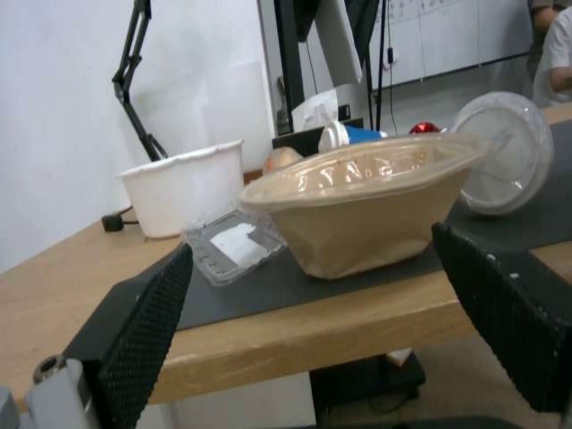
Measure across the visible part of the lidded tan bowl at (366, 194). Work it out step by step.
Physical size ≈ 10.9 cm
Edges: (353, 145), (386, 264)
Size in the image = √((386 - 353)² + (264 - 145)²) = 123 px
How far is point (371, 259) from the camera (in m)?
0.23
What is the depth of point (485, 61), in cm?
248.9
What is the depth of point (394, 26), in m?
2.42
